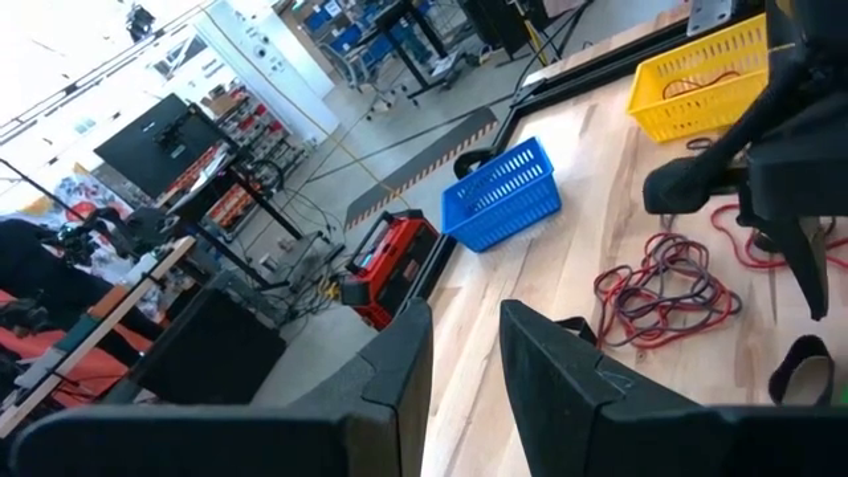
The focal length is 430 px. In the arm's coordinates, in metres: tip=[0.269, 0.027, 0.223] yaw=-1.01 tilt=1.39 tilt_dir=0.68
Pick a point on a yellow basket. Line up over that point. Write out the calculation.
Yellow basket: at (698, 107)
Going straight down, the gripper lands: below the picture
Error right in the picture ≈ 0.198 m
Error up in the picture ≈ 0.360 m
Picture right, in the arm's axes = (cos(yaw), sin(yaw)) = (cos(-1.01), sin(-1.01)) = (0.532, -0.847)
Picture up, in the arm's axes = (-sin(yaw), cos(yaw)) = (0.847, 0.532)
Move = error right × picture right + error up × picture up = 0.198 × (0.532, -0.847) + 0.360 × (0.847, 0.532) = (0.410, 0.024) m
New position = tip + move = (0.269, 0.027) + (0.410, 0.024) = (0.679, 0.051) m
Distance to move = √(0.410² + 0.024²) = 0.411 m
Lined up already (within 0.02 m)? 0.411 ≥ 0.02, so no
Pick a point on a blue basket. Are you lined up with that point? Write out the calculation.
Blue basket: at (486, 212)
Going straight down, the gripper lands: below the picture
Error right in the picture ≈ -0.044 m
Error up in the picture ≈ 0.368 m
Picture right, in the arm's axes = (cos(yaw), sin(yaw)) = (cos(-1.01), sin(-1.01)) = (0.532, -0.847)
Picture up, in the arm's axes = (-sin(yaw), cos(yaw)) = (0.847, 0.532)
Move = error right × picture right + error up × picture up = -0.044 × (0.532, -0.847) + 0.368 × (0.847, 0.532) = (0.288, 0.233) m
New position = tip + move = (0.269, 0.027) + (0.288, 0.233) = (0.557, 0.260) m
Distance to move = √(0.288² + 0.233²) = 0.370 m
Lined up (within 0.02 m)? 0.370 ≥ 0.02, so no
